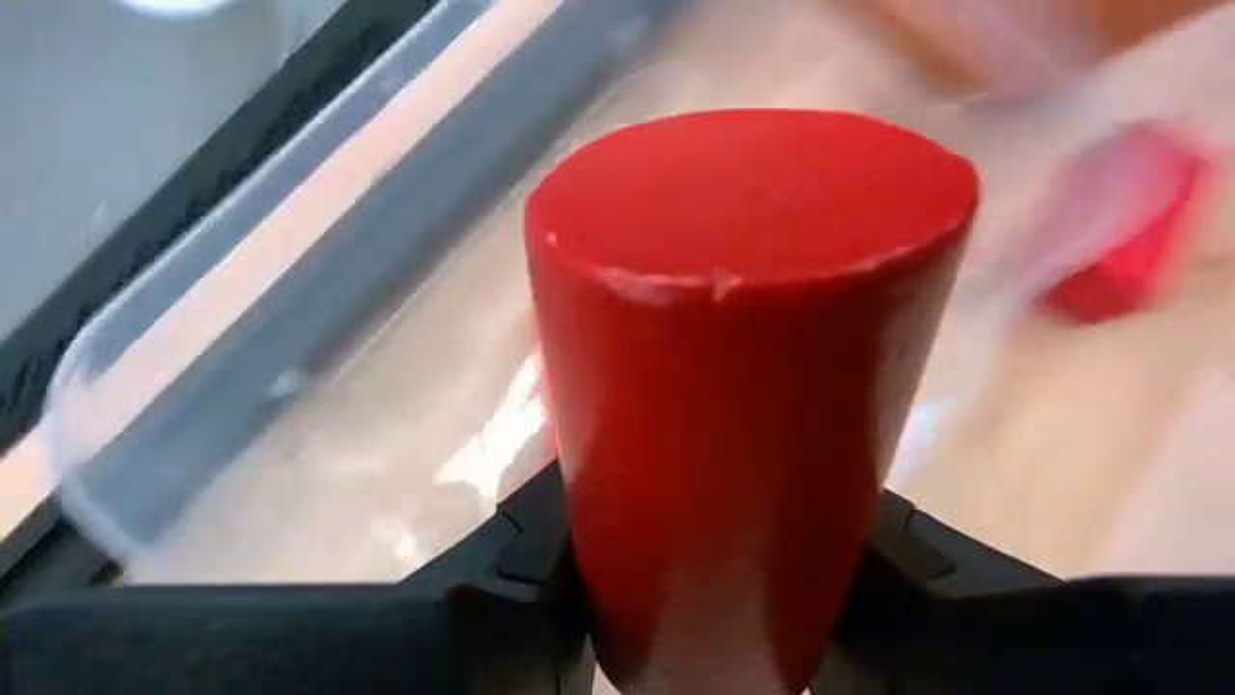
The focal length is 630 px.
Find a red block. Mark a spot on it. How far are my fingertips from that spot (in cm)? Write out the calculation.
Where the fingertips would meet: at (681, 464), depth ≈ 11.0 cm
Red block: at (1122, 282), depth ≈ 18.8 cm
Ahead = object depth - fingertip depth = 18.8 - 11.0 = 7.8 cm
Right of the fingertips ≈ 14.2 cm
Down from the fingertips ≈ -4.1 cm
Distance = √(ahead² + right² + down²) = √(7.8² + 14.2² + (-4.1)²) = 16.7 cm
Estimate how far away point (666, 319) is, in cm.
4.3
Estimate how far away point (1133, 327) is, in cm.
21.7
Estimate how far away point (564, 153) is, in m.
0.201
